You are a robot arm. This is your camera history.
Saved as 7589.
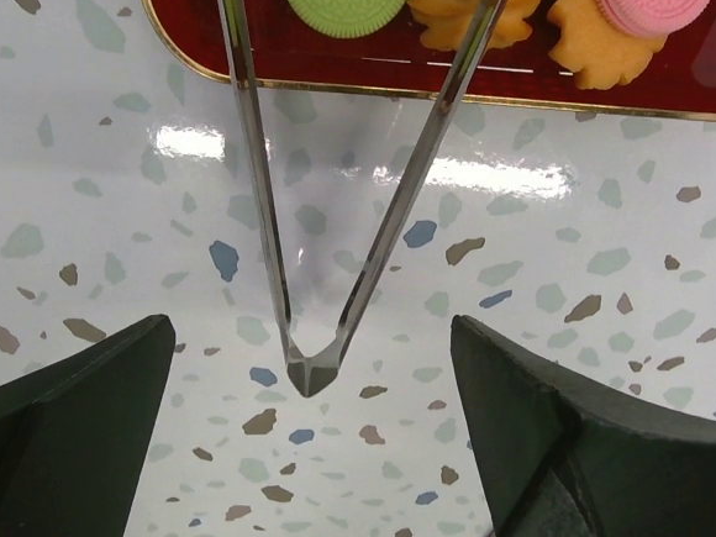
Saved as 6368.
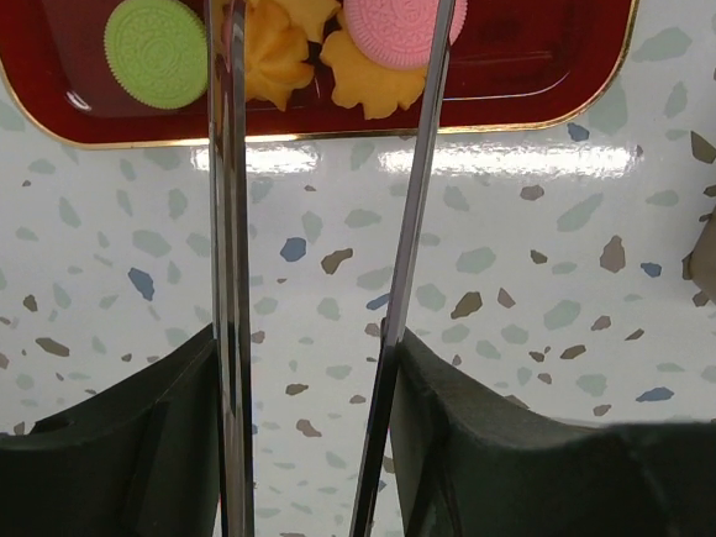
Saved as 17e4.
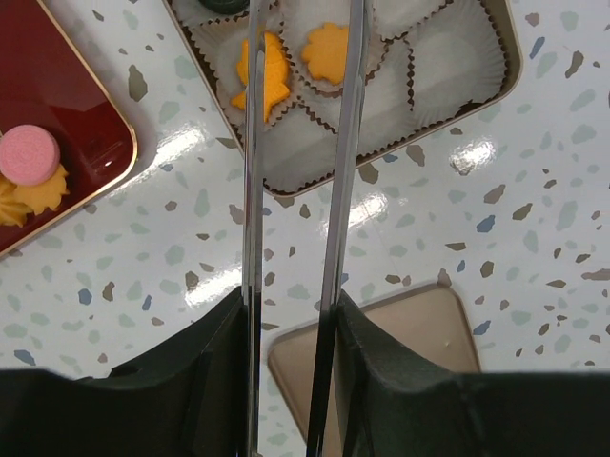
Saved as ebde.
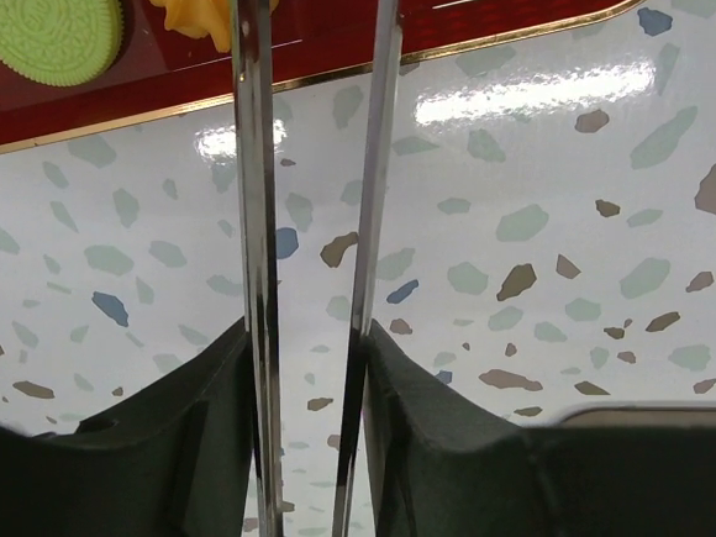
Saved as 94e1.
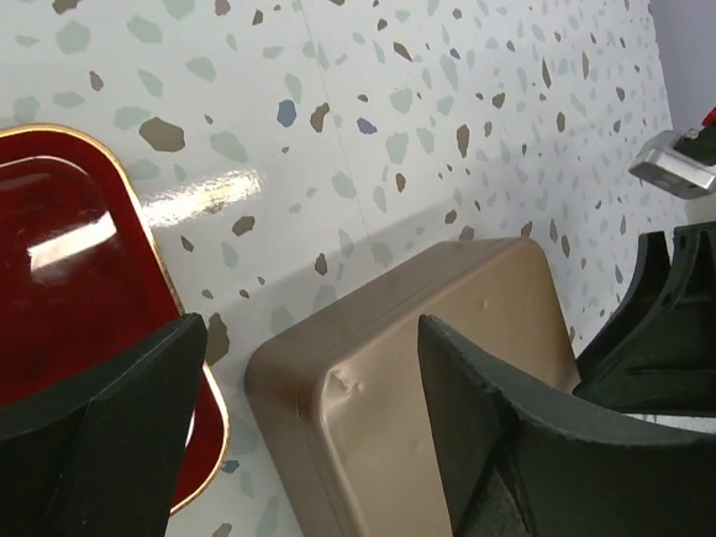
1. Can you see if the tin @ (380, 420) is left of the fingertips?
nope
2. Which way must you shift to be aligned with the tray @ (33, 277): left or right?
left
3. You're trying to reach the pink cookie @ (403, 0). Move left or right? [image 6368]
right
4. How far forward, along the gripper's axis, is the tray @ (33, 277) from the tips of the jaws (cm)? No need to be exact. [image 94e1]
approximately 4 centimetres
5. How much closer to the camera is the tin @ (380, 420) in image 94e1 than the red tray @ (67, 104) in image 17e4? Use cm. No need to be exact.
7 centimetres
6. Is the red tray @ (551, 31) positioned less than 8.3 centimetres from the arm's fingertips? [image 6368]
nope
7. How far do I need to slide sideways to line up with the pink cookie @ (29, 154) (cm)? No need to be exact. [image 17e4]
left by 20 centimetres
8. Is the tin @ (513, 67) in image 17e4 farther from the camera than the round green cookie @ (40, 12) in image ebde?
yep
